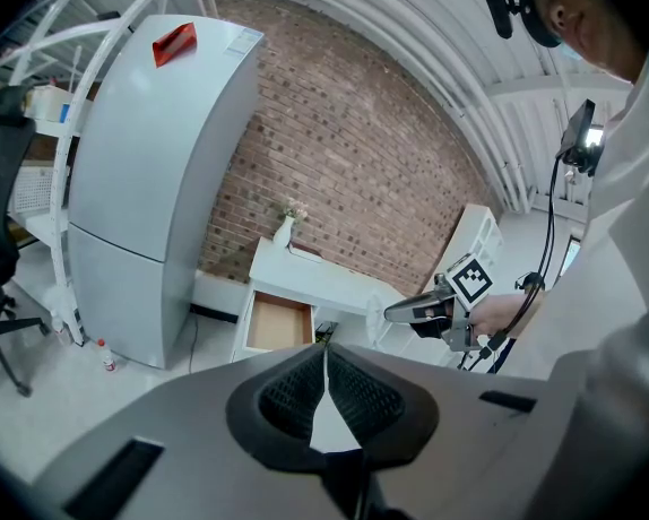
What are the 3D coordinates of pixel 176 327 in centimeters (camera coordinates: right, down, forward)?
(-92.9, 42.2, 84.2)

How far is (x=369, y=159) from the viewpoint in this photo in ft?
3.953

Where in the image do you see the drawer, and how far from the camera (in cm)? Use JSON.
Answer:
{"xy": [278, 320], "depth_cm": 81.9}

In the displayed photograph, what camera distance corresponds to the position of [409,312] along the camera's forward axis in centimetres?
27.4

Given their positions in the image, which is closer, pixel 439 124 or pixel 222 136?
pixel 222 136

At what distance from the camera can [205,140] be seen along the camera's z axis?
1.507ft

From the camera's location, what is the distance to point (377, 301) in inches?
12.17

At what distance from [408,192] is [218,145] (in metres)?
1.489

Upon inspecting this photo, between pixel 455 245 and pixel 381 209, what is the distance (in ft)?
3.576

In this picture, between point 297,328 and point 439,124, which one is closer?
point 297,328

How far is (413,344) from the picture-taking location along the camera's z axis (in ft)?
5.727

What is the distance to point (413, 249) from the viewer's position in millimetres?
1687

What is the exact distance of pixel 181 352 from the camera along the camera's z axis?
830mm

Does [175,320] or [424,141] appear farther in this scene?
[424,141]

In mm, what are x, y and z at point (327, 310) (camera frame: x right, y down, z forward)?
(24, 444, 1466)

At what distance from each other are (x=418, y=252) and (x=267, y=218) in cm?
156.7

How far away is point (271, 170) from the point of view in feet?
3.417

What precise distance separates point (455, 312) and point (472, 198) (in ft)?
8.020
